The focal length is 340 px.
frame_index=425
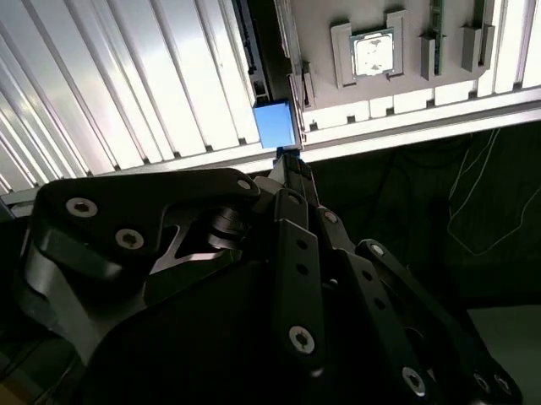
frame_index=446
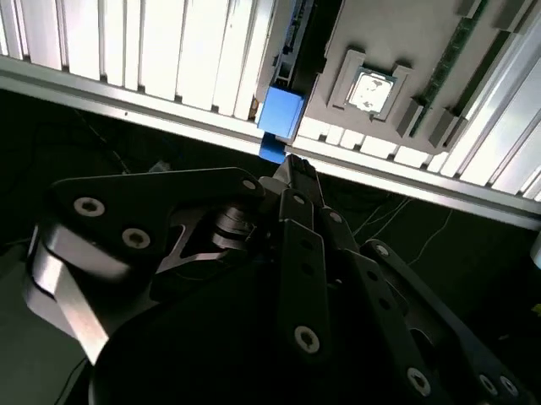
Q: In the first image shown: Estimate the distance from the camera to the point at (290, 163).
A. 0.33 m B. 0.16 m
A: B.
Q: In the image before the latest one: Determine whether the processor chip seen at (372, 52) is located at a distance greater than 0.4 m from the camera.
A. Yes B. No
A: B.
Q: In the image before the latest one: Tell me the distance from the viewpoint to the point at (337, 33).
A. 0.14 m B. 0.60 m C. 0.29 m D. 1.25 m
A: C.
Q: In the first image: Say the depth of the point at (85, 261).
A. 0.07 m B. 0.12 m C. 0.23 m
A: A.
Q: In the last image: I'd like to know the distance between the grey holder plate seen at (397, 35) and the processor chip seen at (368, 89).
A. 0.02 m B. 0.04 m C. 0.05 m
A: C.
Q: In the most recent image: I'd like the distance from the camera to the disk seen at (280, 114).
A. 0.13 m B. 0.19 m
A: B.
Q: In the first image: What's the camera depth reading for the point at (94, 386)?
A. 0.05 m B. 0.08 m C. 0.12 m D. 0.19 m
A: A.
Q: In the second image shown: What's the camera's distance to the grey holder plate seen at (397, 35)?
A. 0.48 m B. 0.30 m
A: B.
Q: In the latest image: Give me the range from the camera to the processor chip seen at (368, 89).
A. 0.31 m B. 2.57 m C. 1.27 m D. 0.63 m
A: A.
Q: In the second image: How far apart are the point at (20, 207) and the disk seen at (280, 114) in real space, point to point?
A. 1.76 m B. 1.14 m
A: A.
